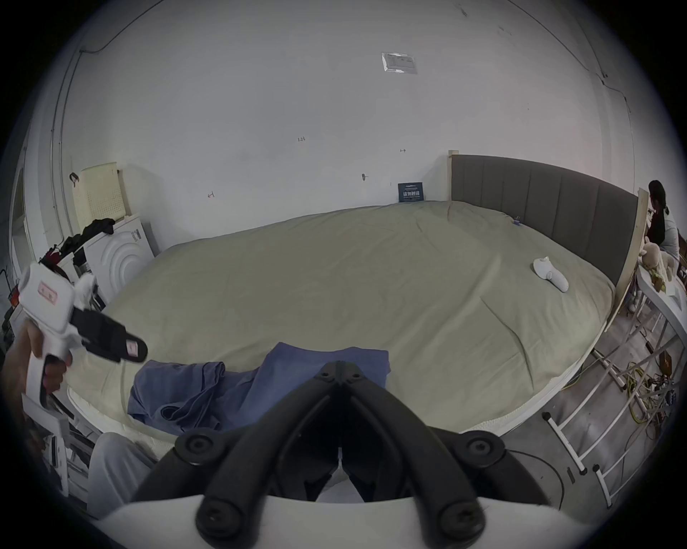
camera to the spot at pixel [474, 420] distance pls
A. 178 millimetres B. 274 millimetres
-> A
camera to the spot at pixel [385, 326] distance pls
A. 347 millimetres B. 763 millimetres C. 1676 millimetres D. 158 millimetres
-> A
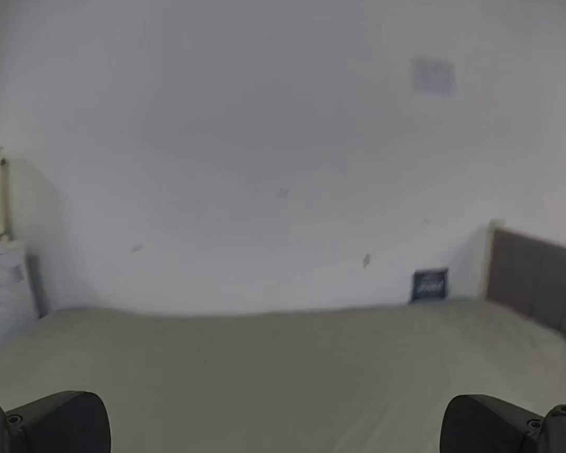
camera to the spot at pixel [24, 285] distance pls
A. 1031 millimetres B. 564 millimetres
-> A
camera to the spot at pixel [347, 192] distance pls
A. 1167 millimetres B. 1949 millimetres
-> A
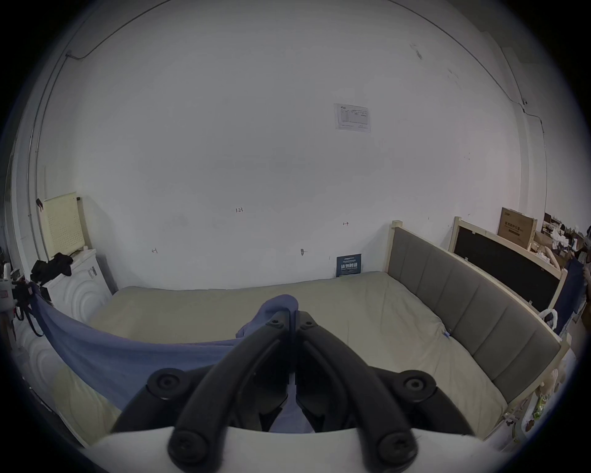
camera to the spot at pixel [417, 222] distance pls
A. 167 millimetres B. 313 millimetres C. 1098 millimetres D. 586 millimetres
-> C
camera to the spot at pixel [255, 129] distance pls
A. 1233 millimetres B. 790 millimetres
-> B
